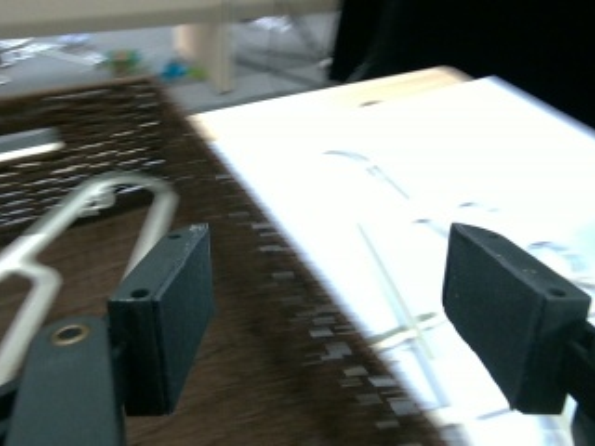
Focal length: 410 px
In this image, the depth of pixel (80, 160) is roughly 32.4 centimetres.
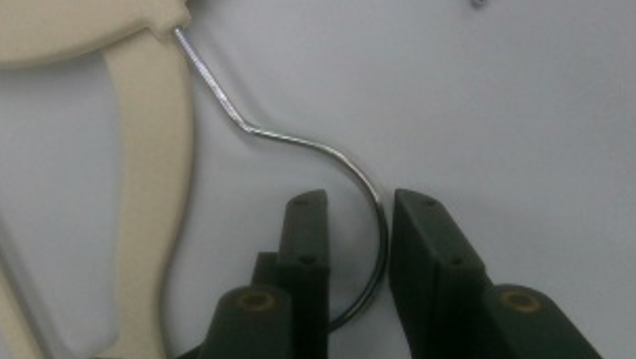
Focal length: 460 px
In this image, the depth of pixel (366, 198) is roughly 11.1 centimetres.
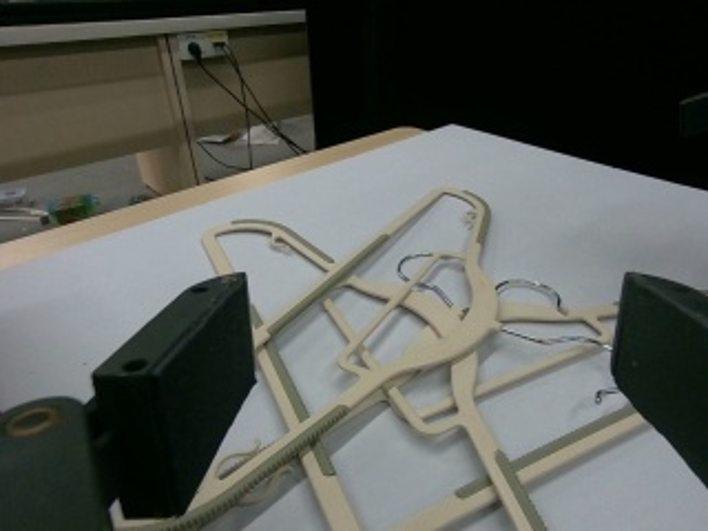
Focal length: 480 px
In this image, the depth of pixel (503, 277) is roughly 36.4 centimetres.
